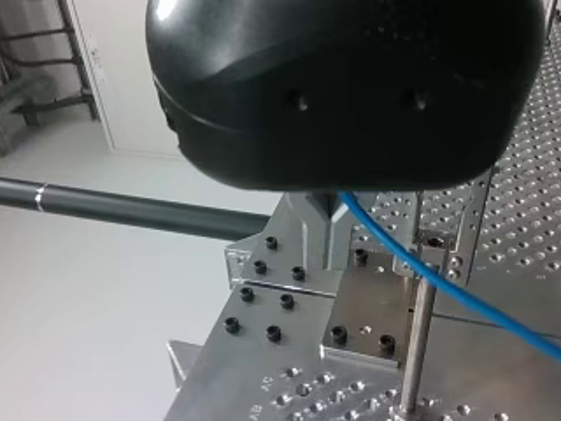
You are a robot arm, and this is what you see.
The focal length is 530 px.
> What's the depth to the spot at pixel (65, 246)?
About 5.1 feet
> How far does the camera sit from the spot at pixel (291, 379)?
About 1.0 feet
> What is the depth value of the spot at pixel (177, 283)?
About 4.6 feet
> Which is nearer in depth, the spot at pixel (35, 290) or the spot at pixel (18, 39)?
The spot at pixel (35, 290)
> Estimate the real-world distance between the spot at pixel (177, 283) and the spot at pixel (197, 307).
About 0.4 feet
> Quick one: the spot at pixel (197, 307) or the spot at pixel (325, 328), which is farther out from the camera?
The spot at pixel (197, 307)
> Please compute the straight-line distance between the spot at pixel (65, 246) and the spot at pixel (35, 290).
About 0.6 feet
